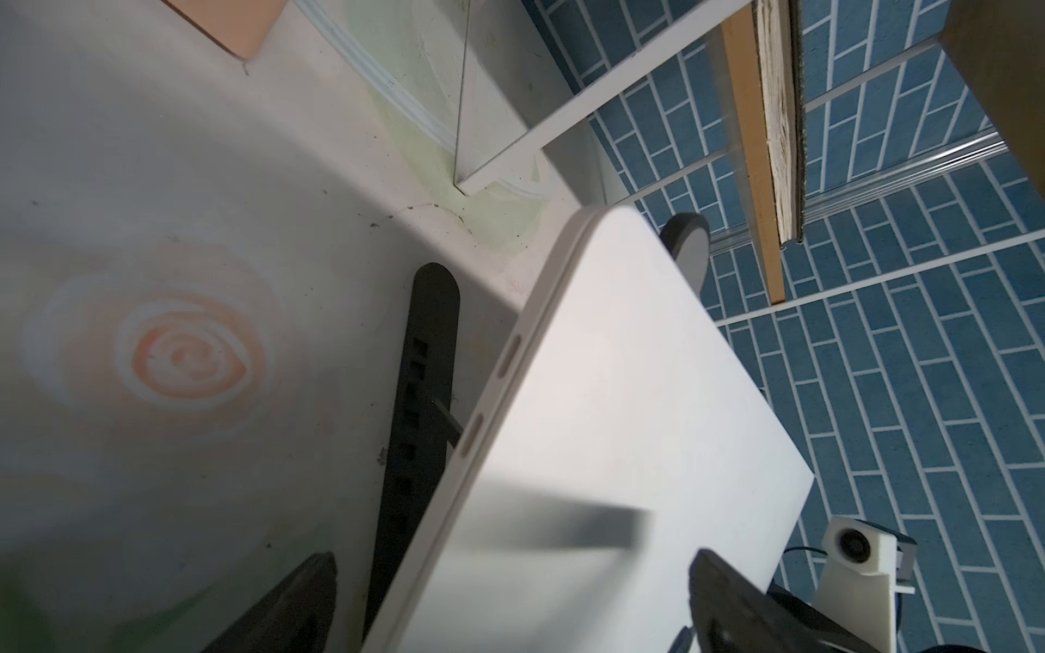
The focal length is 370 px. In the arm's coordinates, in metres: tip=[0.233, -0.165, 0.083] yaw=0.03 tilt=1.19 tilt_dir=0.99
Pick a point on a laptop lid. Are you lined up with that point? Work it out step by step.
Laptop lid: at (621, 424)
Spot straight below the gripper: (358, 537)
Offset right in the picture: about -0.002 m
Offset up in the picture: about 0.026 m
Picture right, in the arm's axes = (cos(yaw), sin(yaw)) = (cos(0.03), sin(0.03)) = (1.000, 0.030)
Picture up, in the arm's axes = (-sin(yaw), cos(yaw)) = (-0.030, 1.000)
Move = offset right * picture right + offset up * picture up = -0.002 * (1.000, 0.030) + 0.026 * (-0.030, 1.000) = (-0.003, 0.026) m
New position = tip + move = (0.233, -0.165) + (-0.003, 0.026) = (0.230, -0.139) m
Distance to move = sqrt((-0.003)^2 + 0.026^2) = 0.026 m
Lined up (within 0.02 m)? 0.026 >= 0.02, so no
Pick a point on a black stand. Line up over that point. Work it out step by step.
Black stand: at (421, 367)
Spot straight below the gripper: (358, 537)
Offset right in the picture: about 0.016 m
Offset up in the picture: about 0.064 m
Picture right, in the arm's axes = (cos(yaw), sin(yaw)) = (cos(0.03), sin(0.03)) = (1.000, 0.030)
Picture up, in the arm's axes = (-sin(yaw), cos(yaw)) = (-0.030, 1.000)
Move = offset right * picture right + offset up * picture up = 0.016 * (1.000, 0.030) + 0.064 * (-0.030, 1.000) = (0.014, 0.064) m
New position = tip + move = (0.233, -0.165) + (0.014, 0.064) = (0.247, -0.101) m
Distance to move = sqrt(0.014^2 + 0.064^2) = 0.066 m
Already lined up (within 0.02 m)? 0.066 >= 0.02, so no
